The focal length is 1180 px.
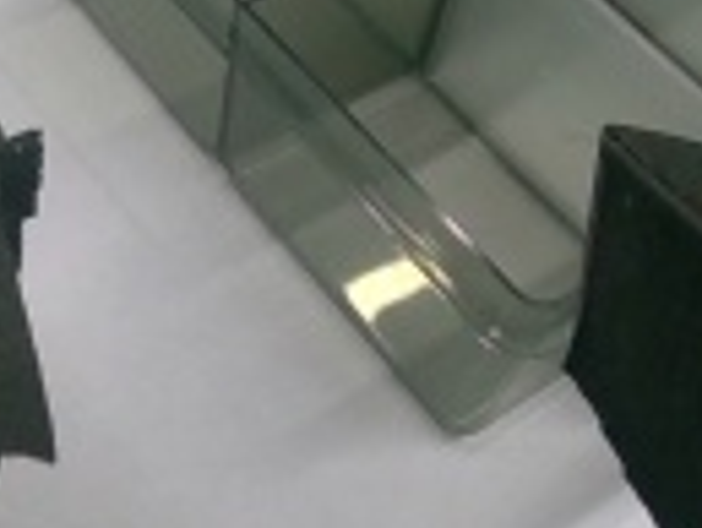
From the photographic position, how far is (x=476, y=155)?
8.48 inches

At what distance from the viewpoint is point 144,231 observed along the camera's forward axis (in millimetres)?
196

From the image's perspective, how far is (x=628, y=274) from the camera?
10.6 centimetres

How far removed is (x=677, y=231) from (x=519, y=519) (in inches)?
3.59

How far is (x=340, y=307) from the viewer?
0.631 feet

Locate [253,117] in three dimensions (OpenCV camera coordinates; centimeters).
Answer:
(-1.6, -2.3, 18.3)

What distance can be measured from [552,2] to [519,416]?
0.215 ft

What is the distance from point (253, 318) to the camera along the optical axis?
0.190 m

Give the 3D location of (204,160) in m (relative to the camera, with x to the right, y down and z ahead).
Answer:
(-0.026, -0.018, 0.206)

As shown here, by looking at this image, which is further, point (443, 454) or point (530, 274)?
point (530, 274)

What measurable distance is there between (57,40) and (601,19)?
0.320 feet

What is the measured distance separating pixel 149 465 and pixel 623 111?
91 millimetres

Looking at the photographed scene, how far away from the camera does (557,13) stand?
191mm

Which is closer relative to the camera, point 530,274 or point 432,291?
point 432,291

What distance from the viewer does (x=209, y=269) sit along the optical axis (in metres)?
0.194

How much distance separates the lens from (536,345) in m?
0.153

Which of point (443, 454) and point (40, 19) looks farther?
point (40, 19)

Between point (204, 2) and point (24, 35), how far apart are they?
0.055m

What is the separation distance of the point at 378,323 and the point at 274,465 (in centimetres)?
2.8

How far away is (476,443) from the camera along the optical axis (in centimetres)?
18.6

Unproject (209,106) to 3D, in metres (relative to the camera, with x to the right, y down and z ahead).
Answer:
(-0.024, -0.026, 0.196)
